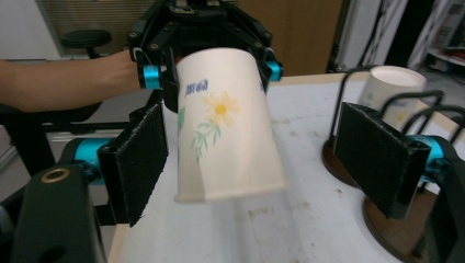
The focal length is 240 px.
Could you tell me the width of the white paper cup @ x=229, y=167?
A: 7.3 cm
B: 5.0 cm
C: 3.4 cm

B: 5.0 cm

